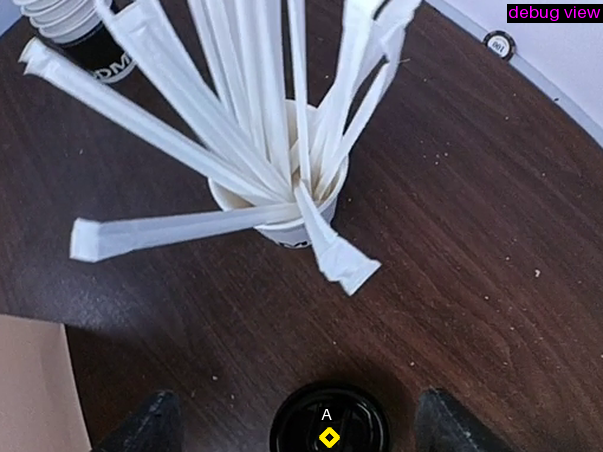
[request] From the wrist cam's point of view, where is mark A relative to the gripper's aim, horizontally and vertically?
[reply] 0.026 m to the right; 0.182 m down
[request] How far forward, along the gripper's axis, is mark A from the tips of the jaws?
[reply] 0.110 m
